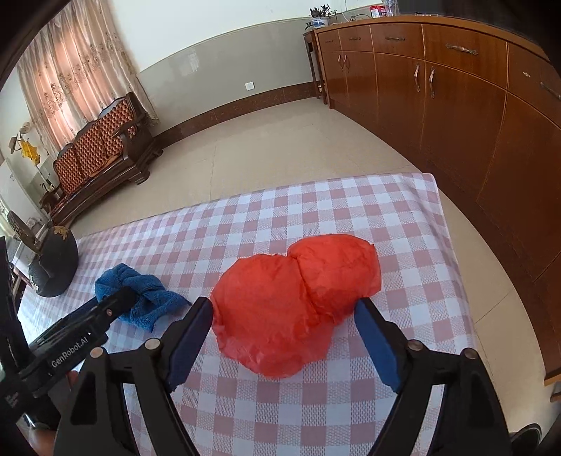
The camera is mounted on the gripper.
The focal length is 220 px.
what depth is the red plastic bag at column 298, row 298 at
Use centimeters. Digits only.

10.0

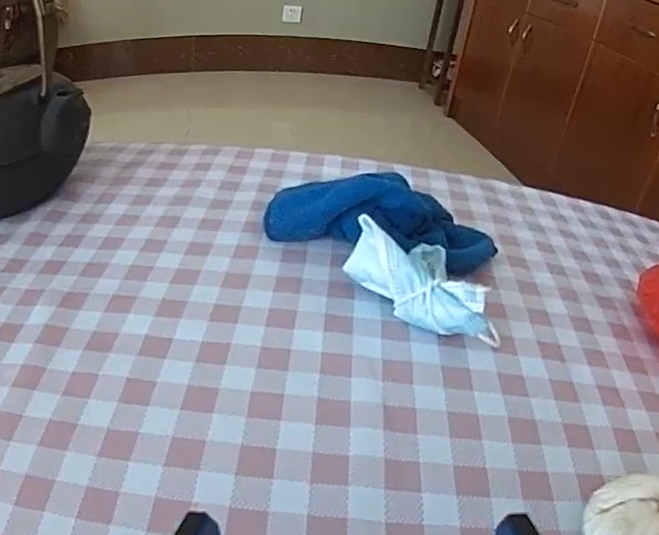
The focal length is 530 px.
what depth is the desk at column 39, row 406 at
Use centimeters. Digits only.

20.1

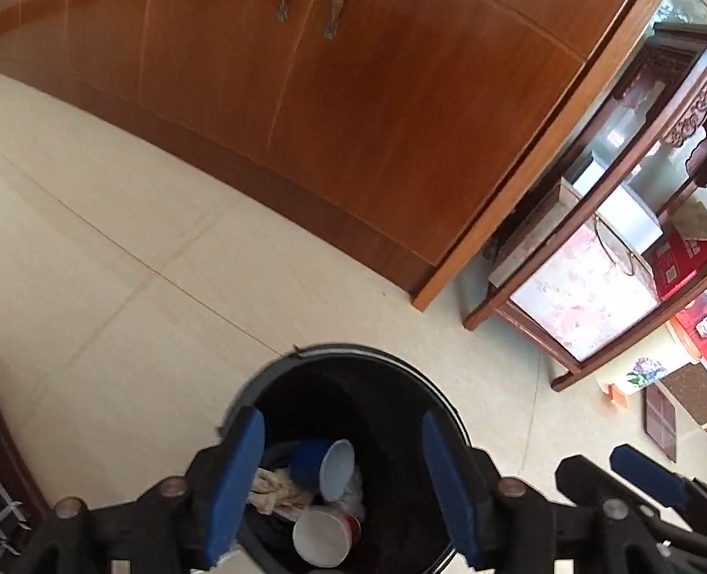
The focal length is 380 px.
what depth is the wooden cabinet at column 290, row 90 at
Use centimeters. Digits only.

55.9

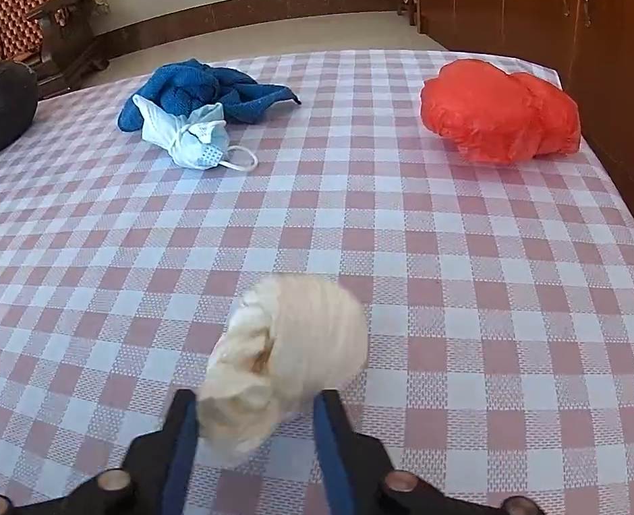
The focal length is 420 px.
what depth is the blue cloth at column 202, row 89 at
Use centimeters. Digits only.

27.0

